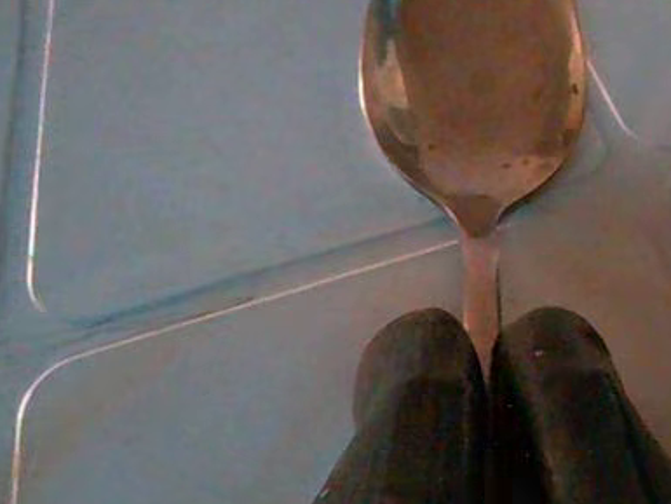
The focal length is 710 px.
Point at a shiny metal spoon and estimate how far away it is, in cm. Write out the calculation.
Pixel: (476, 56)
Edges: (370, 130), (581, 130)
Span in the image = 581 − 370 = 211 px
True span ≈ 3.7 cm
Depth = focal length × true span ÷ span in the image = 710 × 3.7 ÷ 211 = 12.5 cm
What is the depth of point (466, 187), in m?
0.12
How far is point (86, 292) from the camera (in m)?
0.11
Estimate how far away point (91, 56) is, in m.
0.13
